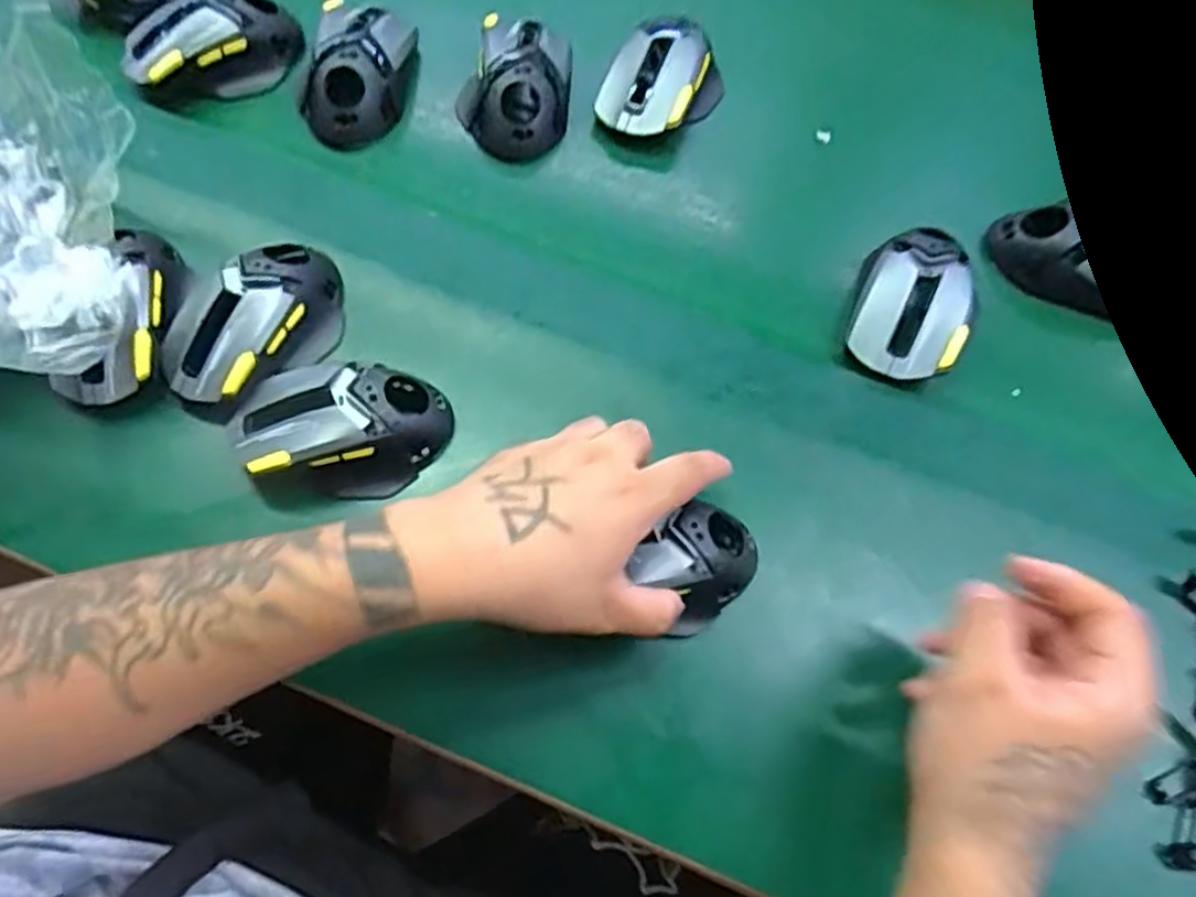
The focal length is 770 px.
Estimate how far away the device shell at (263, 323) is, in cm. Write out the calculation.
Endpoints: (164, 383), (338, 270)
True span ≈ 12.2 cm
Span in the image = √((338 − 164)² + (383 − 270)²) = 207 px
Distance = focal length × true span ÷ span in the image = 770 × 12.2 ÷ 207 = 45.4 cm
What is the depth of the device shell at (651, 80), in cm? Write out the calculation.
Endpoints: (598, 90), (724, 89)
True span ≈ 8.6 cm
Span in the image = √((724 − 598)² + (90 − 89)²) = 126 px
Distance = focal length × true span ÷ span in the image = 770 × 8.6 ÷ 126 = 52.6 cm
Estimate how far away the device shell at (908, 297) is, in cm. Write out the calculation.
Endpoints: (909, 230), (908, 385)
True span ≈ 9.3 cm
Span in the image = √((909 − 908)² + (385 − 230)²) = 155 px
Distance = focal length × true span ÷ span in the image = 770 × 9.3 ÷ 155 = 46.2 cm
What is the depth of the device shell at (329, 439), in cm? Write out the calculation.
Endpoints: (230, 430), (455, 430)
True span ≈ 12.5 cm
Span in the image = 455 − 230 = 225 px
Distance = focal length × true span ÷ span in the image = 770 × 12.5 ÷ 225 = 42.8 cm
